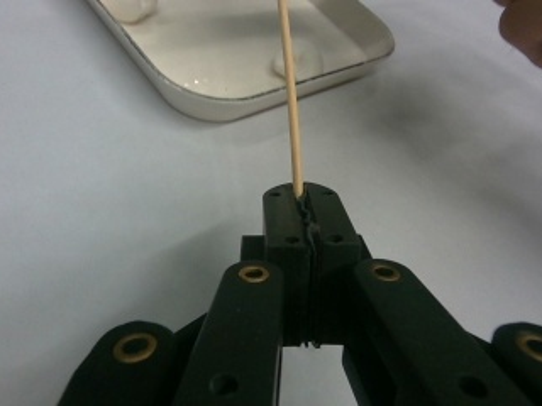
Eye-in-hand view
### distance from camera to the spot at [361, 217]? Round it.
It's roughly 16 centimetres from the lens.

### More than 40 centimetres between the camera and the spot at [530, 151]? (yes/no)
no

### What's the front-to-back distance from the spot at [131, 246] to the spot at [226, 122], relative to the camera? Round it.
Close to 4 centimetres.

